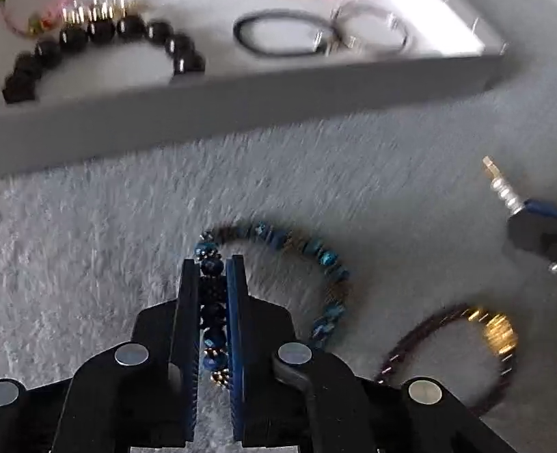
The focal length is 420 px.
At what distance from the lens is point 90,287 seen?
0.127 metres

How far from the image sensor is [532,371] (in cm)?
15.1

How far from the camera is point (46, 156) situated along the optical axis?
13.3cm

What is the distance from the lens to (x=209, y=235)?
0.476 feet

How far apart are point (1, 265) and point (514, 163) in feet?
0.825

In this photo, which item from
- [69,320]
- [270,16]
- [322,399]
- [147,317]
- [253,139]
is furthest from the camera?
[270,16]

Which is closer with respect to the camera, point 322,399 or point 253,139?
point 322,399

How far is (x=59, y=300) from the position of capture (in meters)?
0.122

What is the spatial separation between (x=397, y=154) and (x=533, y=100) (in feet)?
0.511

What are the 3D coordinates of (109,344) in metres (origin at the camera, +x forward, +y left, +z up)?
(0.120, 0.051, -0.038)

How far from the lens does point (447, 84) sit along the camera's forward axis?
0.205m

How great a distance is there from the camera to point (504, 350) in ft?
0.495

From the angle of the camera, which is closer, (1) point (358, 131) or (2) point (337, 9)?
(1) point (358, 131)

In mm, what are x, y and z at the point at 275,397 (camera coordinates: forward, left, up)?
(73, 0, -31)

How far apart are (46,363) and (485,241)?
18.2 cm

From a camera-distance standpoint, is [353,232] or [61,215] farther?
[353,232]

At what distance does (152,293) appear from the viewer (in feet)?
0.433

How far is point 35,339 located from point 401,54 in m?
0.237

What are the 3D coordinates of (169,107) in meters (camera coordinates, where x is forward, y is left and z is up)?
(0.137, 0.037, 0.041)

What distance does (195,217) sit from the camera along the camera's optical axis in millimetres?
149

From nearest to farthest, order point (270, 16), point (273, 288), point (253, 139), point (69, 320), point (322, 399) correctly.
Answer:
1. point (322, 399)
2. point (69, 320)
3. point (273, 288)
4. point (253, 139)
5. point (270, 16)

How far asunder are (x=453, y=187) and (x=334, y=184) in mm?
64

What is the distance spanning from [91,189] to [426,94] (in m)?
0.171
